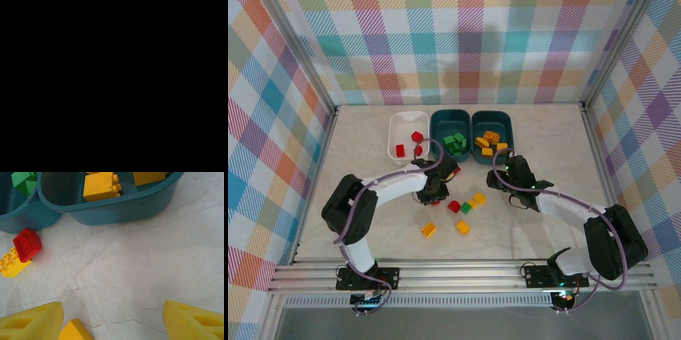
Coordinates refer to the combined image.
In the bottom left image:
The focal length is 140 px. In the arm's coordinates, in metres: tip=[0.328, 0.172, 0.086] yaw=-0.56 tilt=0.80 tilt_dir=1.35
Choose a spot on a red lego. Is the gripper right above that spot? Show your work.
Red lego: pixel (27, 244)
Spot straight below the gripper: (132, 303)
Offset right in the image ≈ -0.157 m
Offset up in the image ≈ 0.085 m
Image right, in the arm's axes = (cos(yaw), sin(yaw)) = (cos(-0.56), sin(-0.56)) = (0.847, -0.531)
Image up, in the arm's axes = (-sin(yaw), cos(yaw)) = (0.531, 0.847)
Move = offset right · image right + offset up · image up = -0.157 · (0.847, -0.531) + 0.085 · (0.531, 0.847) = (-0.088, 0.155) m
Goal = tip + move = (0.328, 0.172) + (-0.088, 0.155) = (0.240, 0.327) m
Length of the move = √((-0.088)² + 0.155²) = 0.178 m
Lined up (within 0.02 m)? 0.178 ≥ 0.02, so no
